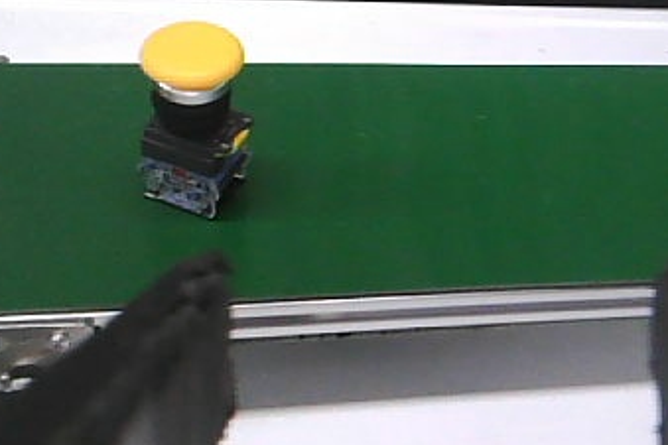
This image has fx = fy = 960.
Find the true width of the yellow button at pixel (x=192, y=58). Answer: 1.5 inches
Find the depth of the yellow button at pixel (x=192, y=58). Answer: 14.7 inches
